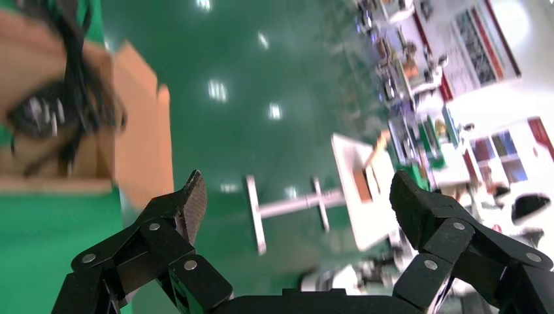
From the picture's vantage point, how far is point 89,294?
7.4 centimetres
